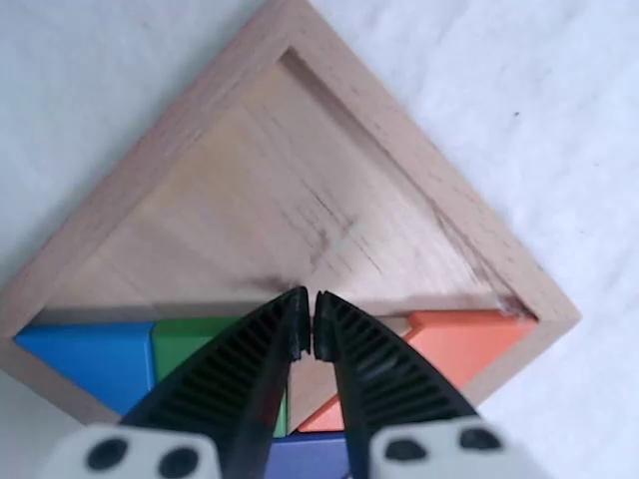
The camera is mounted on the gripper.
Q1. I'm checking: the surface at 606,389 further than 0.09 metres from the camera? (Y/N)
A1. Y

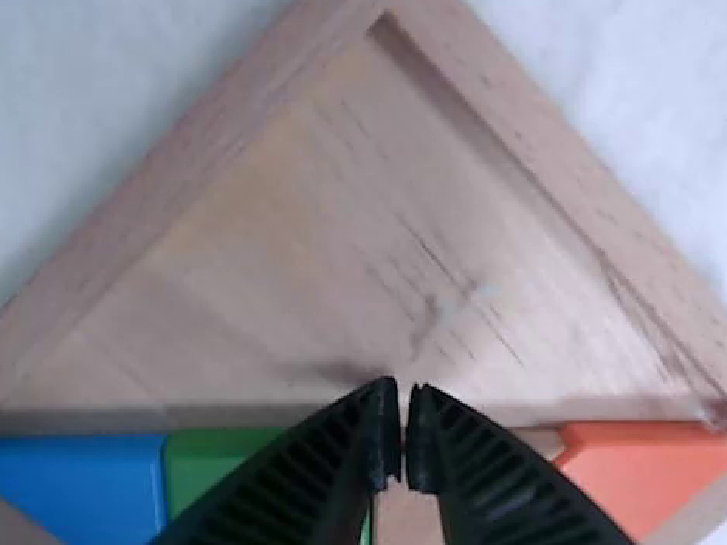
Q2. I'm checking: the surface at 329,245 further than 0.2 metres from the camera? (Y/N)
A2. N

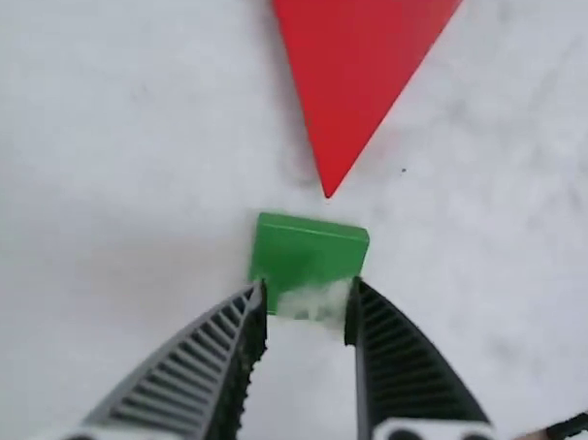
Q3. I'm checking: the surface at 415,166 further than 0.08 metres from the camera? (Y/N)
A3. Y

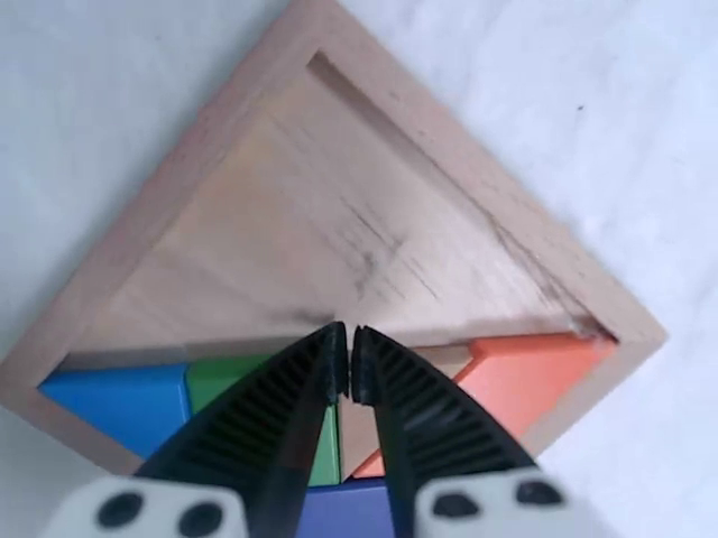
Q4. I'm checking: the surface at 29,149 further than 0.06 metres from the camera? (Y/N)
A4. Y

